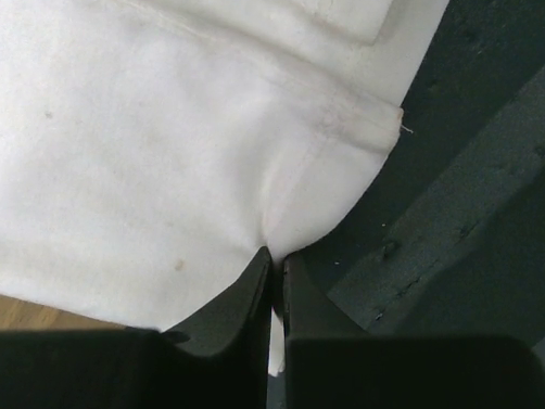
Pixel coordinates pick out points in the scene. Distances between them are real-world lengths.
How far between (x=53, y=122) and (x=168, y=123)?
35mm

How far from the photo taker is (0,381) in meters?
0.033

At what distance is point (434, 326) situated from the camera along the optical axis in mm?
165

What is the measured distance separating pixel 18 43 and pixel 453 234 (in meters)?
0.151

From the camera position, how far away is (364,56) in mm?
122

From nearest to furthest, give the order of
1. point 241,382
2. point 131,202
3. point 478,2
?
point 241,382 < point 478,2 < point 131,202

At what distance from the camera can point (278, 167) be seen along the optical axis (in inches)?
5.25

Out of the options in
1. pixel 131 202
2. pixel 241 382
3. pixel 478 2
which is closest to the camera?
pixel 241 382

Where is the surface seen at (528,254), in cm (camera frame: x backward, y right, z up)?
(-15.1, 9.4, -1.8)

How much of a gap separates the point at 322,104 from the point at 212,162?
0.038m

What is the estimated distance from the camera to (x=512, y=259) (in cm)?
15.2

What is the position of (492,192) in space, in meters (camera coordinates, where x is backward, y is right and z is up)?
(-0.142, 0.076, 0.004)

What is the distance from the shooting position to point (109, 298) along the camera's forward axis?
154mm

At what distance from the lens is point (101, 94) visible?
0.129 m

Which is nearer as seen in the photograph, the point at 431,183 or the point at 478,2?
the point at 478,2

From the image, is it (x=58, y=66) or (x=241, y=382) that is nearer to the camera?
(x=241, y=382)

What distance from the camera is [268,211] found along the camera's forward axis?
13.9 cm

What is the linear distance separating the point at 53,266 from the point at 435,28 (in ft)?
0.478

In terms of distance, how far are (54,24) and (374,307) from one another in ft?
0.462

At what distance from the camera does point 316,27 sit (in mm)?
120

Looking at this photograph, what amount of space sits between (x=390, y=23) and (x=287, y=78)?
3.3 cm

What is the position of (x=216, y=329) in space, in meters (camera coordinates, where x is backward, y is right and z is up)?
(-0.082, -0.011, -0.024)
